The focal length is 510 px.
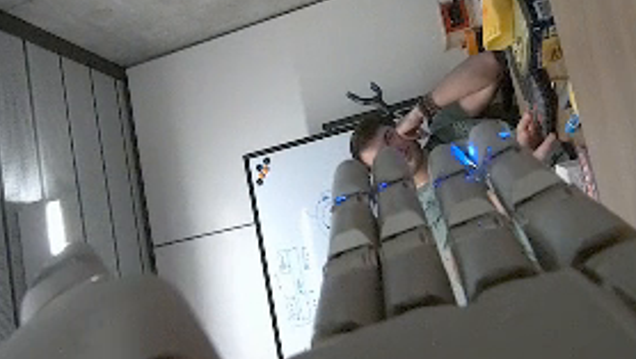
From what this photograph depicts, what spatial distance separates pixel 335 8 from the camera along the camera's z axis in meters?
2.348

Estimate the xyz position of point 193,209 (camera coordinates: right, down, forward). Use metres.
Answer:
(-0.609, 0.132, 2.411)

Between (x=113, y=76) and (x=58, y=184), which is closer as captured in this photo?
(x=58, y=184)

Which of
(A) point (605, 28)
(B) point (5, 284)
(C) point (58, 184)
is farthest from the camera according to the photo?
(C) point (58, 184)

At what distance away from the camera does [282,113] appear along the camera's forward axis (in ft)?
7.737

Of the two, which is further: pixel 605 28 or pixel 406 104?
pixel 406 104

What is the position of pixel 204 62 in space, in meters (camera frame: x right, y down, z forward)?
(-0.563, -0.525, 2.453)

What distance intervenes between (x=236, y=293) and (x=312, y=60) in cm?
105.7

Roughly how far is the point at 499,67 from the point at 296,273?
3.434ft

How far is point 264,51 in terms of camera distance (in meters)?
2.401

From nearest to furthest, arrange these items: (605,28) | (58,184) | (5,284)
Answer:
1. (605,28)
2. (5,284)
3. (58,184)

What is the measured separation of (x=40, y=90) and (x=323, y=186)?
1179mm

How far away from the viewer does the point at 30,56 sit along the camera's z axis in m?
1.936

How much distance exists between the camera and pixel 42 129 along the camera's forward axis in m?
1.910

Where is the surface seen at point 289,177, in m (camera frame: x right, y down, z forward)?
(-0.126, -0.008, 2.087)

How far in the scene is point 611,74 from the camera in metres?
0.376

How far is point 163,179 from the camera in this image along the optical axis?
2.450m

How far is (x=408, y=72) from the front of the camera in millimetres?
2260

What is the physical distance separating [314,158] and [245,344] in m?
0.878

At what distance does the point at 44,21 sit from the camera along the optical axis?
1990 millimetres

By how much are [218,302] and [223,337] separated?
14.7cm

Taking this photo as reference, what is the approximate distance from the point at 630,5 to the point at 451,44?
1.823 meters

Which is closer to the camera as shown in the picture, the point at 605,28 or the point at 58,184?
the point at 605,28
